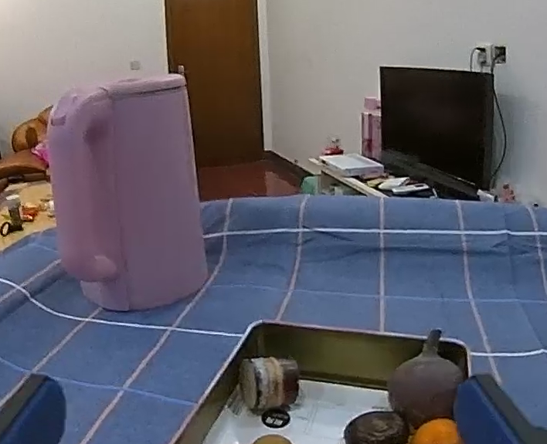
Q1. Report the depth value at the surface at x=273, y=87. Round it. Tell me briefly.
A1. Estimated at 438 cm.

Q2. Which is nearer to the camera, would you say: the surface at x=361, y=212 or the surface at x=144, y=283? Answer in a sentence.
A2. The surface at x=144, y=283 is nearer.

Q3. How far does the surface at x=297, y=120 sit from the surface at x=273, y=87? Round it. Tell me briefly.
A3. Somewhere around 72 cm.

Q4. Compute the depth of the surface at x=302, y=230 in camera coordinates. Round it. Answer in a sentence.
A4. I'd say 52 cm.

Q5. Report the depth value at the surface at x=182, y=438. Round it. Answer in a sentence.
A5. I'd estimate 22 cm.

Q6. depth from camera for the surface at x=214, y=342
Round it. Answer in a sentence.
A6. That's 38 cm.

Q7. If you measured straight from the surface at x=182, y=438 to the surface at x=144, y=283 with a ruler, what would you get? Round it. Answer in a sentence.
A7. I'd say 23 cm.

